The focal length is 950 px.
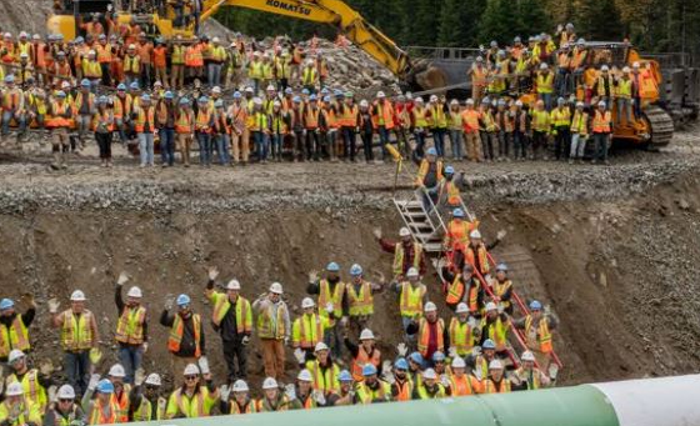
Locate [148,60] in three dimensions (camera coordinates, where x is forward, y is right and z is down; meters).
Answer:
(23.66, -5.10, -3.87)

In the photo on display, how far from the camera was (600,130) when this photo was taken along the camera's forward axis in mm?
22817

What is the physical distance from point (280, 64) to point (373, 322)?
12.3 meters

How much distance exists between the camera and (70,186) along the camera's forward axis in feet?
53.0

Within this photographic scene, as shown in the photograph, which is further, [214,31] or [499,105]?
[214,31]

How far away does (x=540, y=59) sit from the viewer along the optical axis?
25.0 m

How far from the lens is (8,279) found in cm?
1368

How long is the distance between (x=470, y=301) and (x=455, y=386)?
3093mm

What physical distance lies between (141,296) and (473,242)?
5292 millimetres

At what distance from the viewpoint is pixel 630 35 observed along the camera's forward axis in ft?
175

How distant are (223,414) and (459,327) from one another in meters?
4.16

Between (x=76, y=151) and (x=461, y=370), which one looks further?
(x=76, y=151)

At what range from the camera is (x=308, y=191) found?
58.3 feet

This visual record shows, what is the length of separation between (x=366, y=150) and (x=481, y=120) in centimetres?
306

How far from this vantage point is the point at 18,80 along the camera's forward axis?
1944cm

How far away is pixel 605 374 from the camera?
16677mm

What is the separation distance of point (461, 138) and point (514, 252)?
5.91m

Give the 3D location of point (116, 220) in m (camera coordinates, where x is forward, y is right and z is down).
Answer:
(15.25, -3.81, 0.12)

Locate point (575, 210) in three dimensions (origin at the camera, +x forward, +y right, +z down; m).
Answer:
(19.24, 4.23, -0.05)

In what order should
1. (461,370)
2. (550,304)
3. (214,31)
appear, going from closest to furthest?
(461,370) → (550,304) → (214,31)

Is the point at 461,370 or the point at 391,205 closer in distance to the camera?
the point at 461,370

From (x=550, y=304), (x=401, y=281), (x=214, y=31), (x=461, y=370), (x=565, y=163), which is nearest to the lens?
(x=461, y=370)

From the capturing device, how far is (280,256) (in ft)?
52.5
